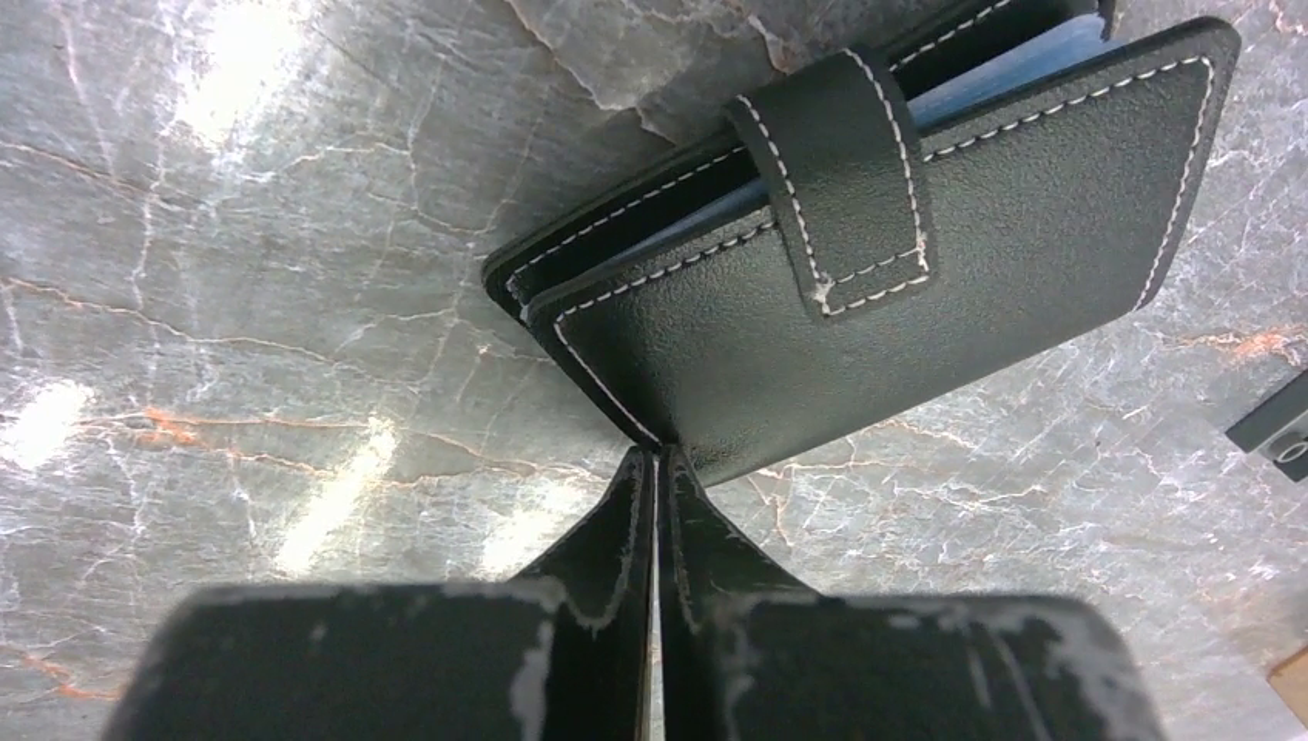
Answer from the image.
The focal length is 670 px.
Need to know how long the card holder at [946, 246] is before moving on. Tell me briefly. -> The object referred to as the card holder at [946, 246] is roughly 107 millimetres long.
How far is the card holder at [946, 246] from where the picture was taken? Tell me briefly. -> Along the camera's viewing axis, the card holder at [946, 246] is 107 millimetres out.
